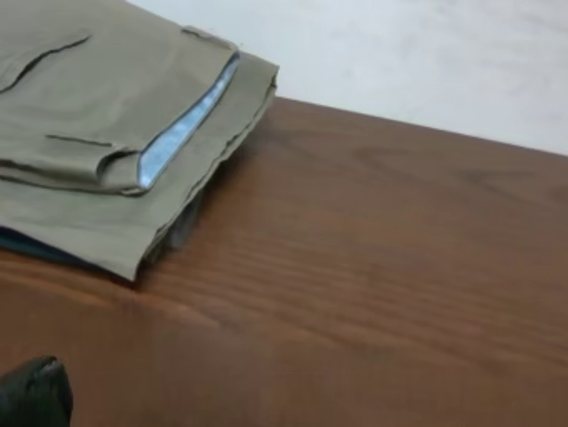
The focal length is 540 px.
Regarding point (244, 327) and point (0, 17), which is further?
point (0, 17)

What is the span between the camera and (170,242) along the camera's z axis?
1.223 feet

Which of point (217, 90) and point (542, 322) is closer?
point (542, 322)

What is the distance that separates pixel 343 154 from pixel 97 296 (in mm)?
274

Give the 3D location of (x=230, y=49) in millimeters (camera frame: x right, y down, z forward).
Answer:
(-43, -135, 444)

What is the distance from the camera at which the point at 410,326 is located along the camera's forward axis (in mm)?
345

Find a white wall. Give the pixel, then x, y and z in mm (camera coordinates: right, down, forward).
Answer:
[540, 5], at (257, -208, 513)

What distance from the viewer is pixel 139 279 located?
0.341m

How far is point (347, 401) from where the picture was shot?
0.291 metres

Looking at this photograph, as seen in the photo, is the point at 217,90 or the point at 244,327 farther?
the point at 217,90

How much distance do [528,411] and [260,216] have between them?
8.79 inches

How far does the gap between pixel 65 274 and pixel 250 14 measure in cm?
33.9

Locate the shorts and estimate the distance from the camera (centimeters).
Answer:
[7, 89], 36.9 centimeters

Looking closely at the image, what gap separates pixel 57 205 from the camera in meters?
0.314

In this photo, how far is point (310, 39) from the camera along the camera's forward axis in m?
0.560

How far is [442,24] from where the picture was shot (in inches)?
21.07

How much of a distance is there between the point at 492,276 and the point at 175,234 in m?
0.234

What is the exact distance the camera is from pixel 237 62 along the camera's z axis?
0.439 meters

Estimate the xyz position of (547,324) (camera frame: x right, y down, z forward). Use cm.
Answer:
(18.3, 7.7, 36.5)
